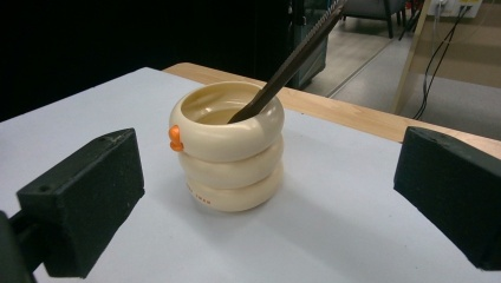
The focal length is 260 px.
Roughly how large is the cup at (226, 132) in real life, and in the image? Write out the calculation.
Real span ≈ 12.6 cm
Opposite edges: (226, 81), (226, 210)
Span in the image = 210 - 81 = 129 px
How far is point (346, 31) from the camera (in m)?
3.188
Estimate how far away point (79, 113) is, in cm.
42.9
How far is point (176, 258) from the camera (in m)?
0.217
